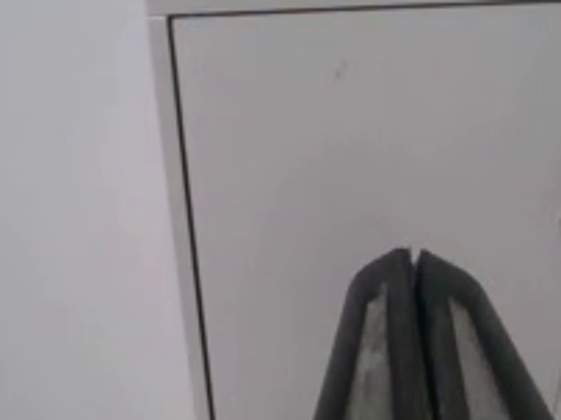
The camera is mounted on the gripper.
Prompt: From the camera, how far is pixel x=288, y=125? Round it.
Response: 19 inches

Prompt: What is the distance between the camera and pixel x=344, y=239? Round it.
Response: 20 inches

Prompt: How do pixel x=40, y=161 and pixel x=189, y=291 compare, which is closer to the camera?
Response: pixel x=189, y=291

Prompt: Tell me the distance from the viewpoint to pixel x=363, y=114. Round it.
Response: 19 inches

